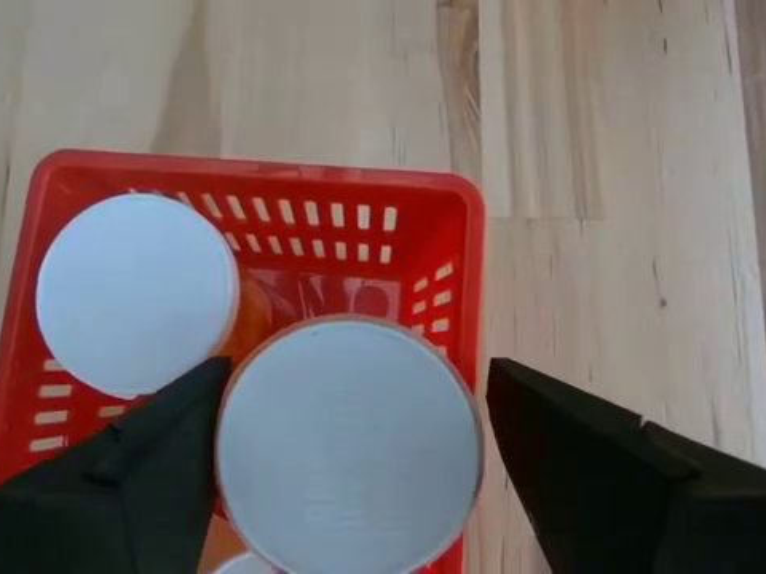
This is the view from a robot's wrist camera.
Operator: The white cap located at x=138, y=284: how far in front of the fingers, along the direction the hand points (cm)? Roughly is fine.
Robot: About 1 centimeter.
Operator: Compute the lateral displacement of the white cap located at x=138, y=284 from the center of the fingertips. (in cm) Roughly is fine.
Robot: 5 centimeters left, more or less.
